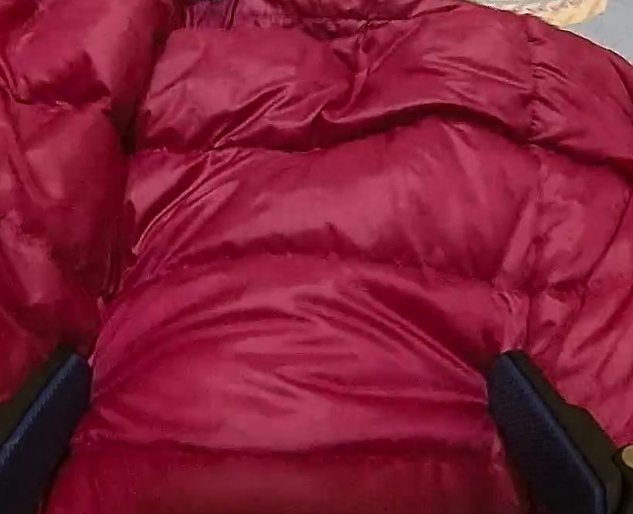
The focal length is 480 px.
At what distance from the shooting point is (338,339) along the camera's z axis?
102 millimetres

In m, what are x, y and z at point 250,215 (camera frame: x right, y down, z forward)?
(-0.016, -0.010, 0.116)

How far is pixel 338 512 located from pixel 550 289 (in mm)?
78

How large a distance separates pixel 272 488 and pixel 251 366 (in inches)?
1.04

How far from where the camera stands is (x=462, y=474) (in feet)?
0.30

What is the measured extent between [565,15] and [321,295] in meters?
0.31

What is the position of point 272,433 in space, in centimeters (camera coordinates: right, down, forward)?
(-0.8, 3.6, 9.2)

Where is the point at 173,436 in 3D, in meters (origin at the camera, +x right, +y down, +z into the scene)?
(-0.029, 0.038, 0.090)

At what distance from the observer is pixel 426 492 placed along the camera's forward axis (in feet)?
0.29

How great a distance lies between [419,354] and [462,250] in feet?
0.09

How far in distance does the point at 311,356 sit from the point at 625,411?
0.267ft

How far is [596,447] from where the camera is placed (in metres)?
0.07

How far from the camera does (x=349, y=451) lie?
91 millimetres

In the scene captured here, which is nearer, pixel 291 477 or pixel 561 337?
pixel 291 477

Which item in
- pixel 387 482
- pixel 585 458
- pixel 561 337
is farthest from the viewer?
pixel 561 337

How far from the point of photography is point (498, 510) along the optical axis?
86 millimetres

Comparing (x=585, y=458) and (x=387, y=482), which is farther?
(x=387, y=482)

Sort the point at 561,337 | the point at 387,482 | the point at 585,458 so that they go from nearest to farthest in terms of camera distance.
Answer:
the point at 585,458 → the point at 387,482 → the point at 561,337

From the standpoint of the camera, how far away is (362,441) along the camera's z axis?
9.3 cm

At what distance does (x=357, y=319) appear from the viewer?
0.10 meters

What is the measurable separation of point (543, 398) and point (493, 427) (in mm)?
18

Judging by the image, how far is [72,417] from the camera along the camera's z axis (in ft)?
0.29

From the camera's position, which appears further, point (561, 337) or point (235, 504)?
point (561, 337)
